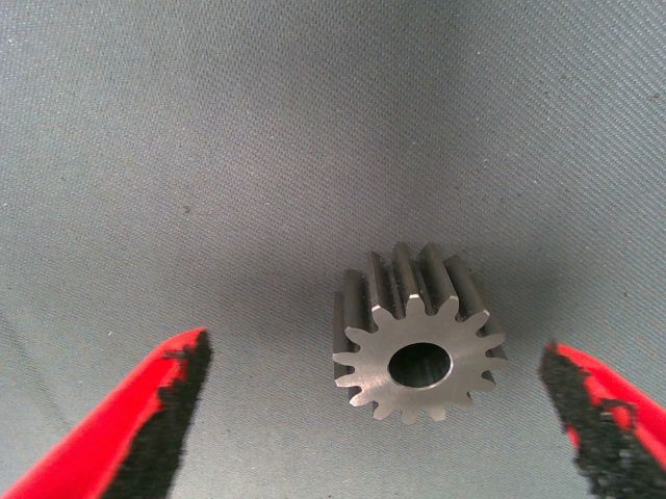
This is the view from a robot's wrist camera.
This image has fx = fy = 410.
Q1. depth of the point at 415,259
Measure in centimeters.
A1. Maybe 11.4 centimeters.

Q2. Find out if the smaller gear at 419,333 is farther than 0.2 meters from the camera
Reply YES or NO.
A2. NO

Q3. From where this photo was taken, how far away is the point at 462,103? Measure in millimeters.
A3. 95 millimeters.

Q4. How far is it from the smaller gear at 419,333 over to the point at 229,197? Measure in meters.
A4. Estimated: 0.058 meters.

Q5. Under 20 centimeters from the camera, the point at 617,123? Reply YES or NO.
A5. YES

